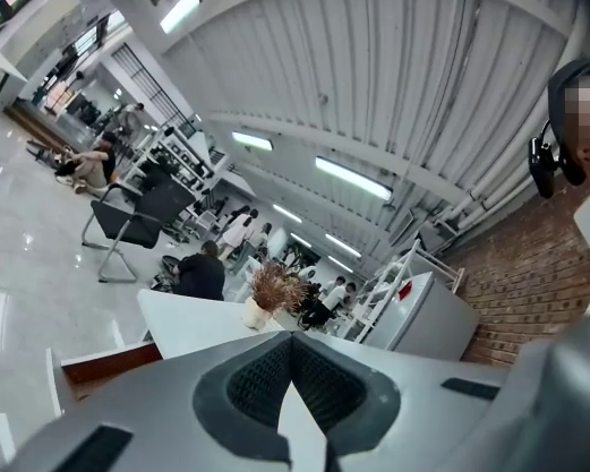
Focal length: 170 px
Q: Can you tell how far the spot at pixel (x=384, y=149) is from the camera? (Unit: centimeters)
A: 205.3 centimeters
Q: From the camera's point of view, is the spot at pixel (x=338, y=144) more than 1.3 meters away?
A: yes
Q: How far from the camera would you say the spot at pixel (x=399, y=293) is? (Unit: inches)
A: 49.8 inches
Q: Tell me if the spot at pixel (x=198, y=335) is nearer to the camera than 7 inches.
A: no
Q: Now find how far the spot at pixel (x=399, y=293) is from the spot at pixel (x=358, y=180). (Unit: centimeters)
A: 163.2 centimeters
